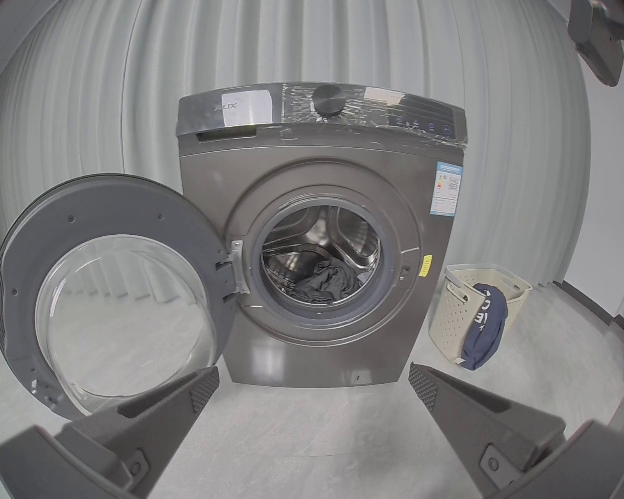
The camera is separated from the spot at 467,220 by 94 cm.
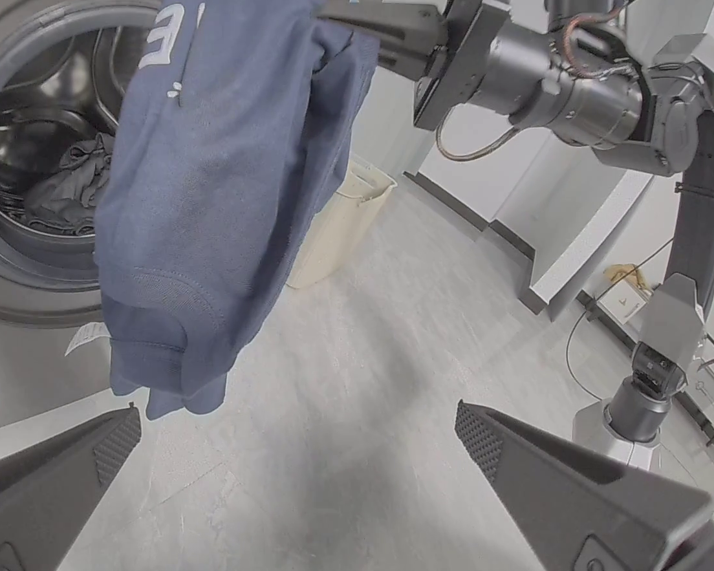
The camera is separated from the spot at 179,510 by 45 cm.
